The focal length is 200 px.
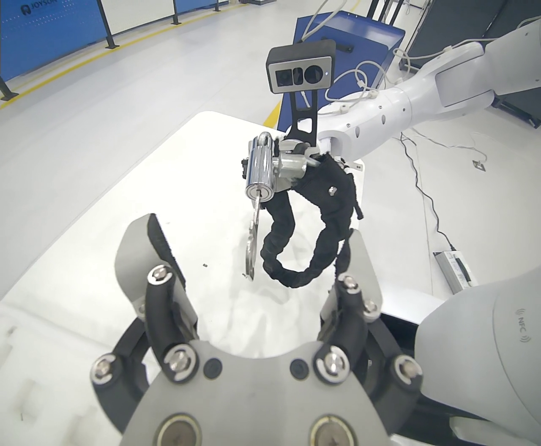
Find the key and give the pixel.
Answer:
(252,240)

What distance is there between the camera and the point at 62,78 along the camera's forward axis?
196.8 cm

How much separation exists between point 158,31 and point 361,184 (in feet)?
13.687

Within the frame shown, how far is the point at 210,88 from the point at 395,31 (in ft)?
5.467

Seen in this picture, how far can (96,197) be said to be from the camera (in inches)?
47.53

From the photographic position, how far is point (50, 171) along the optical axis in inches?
50.49

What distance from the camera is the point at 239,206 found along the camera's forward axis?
1.612ft

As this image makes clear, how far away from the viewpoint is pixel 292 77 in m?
0.200

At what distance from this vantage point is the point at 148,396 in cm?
5.1

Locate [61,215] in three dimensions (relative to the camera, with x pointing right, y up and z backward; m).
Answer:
(-1.153, 0.066, -1.117)

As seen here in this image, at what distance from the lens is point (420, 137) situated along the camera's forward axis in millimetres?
1979

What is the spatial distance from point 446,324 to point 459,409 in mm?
124

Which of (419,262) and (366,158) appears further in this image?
(366,158)

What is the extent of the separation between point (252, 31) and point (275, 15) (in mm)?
1377

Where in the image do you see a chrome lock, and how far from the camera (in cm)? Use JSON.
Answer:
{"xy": [260, 169], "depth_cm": 12.9}

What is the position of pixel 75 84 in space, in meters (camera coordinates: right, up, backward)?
(-1.891, 1.468, -1.906)

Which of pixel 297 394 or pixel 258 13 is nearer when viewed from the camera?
pixel 297 394

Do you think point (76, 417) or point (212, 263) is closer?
point (76, 417)

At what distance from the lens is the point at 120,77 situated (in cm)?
203.3
